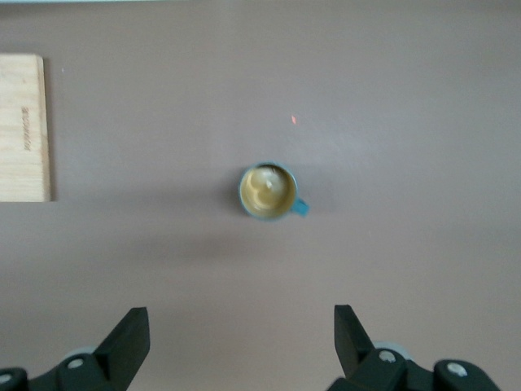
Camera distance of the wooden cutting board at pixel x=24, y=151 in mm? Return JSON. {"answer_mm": 515}
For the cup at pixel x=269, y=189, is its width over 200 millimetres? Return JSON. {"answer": false}
